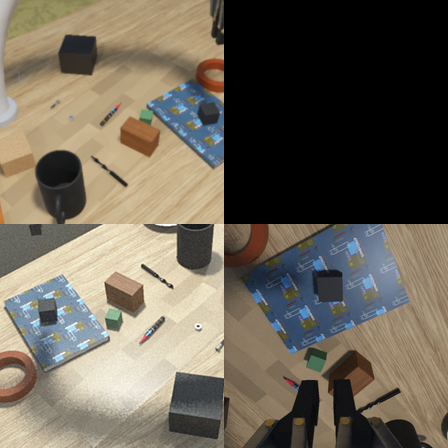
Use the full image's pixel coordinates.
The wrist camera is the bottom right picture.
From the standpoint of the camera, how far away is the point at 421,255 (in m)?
0.341

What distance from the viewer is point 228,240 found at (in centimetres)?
33.6

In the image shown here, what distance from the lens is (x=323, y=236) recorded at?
317 mm

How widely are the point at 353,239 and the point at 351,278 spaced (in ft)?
0.181

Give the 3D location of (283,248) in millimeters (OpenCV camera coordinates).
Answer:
(-79, -132, 340)

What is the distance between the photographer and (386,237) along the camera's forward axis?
1.085 feet

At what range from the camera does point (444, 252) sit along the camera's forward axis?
0.338 meters

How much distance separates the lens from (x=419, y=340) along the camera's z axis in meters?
0.402

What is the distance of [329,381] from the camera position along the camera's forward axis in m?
0.415

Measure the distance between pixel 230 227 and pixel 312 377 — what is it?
0.941 ft

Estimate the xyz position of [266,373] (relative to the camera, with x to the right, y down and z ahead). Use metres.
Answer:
(-0.137, 0.073, 0.438)

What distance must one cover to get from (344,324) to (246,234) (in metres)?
0.200

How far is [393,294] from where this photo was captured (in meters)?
0.351

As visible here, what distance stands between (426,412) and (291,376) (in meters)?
0.296

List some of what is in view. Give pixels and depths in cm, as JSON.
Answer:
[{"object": "book", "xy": [328, 253], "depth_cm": 32.7}, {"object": "block", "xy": [330, 287], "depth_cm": 31.3}]
